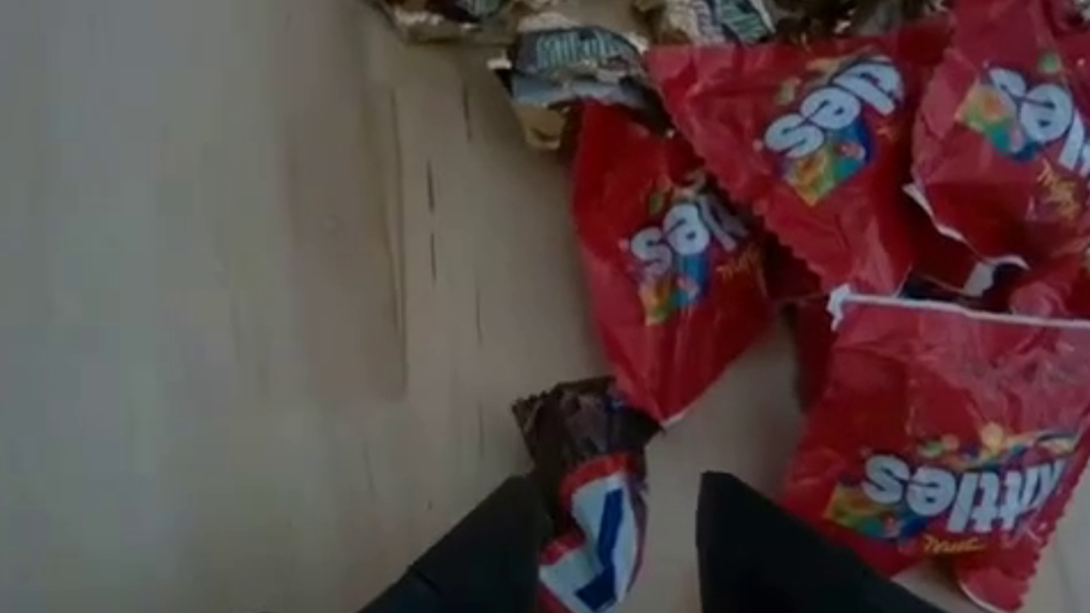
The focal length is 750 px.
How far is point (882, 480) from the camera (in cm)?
14.8
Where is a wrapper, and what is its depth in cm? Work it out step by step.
Position in the image: (586, 437)
Edges: (580, 383), (609, 608)
Apparent size = √((609 - 580)² + (608 - 383)²) = 227 px
Physical size ≈ 4.1 cm
Distance from the camera = focal length × physical size / apparent size = 750 × 4.1 / 227 = 13.5 cm
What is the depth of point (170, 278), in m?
0.142
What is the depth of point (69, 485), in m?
0.129
